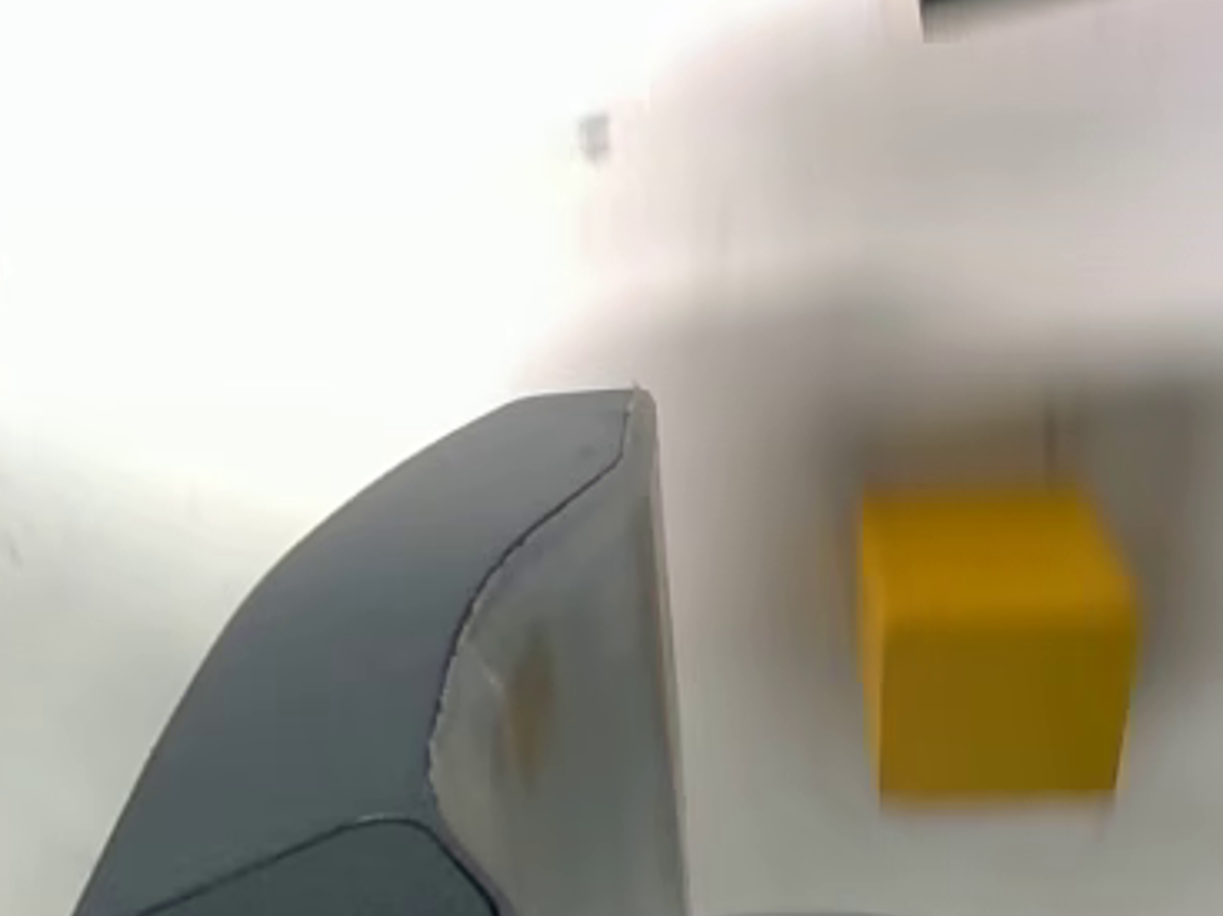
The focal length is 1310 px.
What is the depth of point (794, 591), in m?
0.25
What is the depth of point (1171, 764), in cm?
26.8
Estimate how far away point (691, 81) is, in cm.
20.0
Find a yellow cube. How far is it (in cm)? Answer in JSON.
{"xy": [994, 644], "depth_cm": 20.5}
